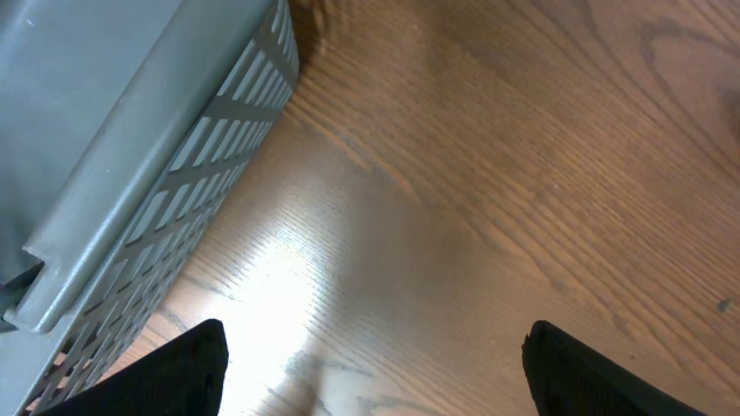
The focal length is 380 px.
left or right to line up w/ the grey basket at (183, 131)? left
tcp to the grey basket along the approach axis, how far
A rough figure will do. 4cm
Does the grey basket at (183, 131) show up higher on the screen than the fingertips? yes
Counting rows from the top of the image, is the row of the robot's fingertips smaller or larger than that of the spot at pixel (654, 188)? larger
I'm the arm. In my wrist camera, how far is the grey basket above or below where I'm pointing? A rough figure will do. 4cm up
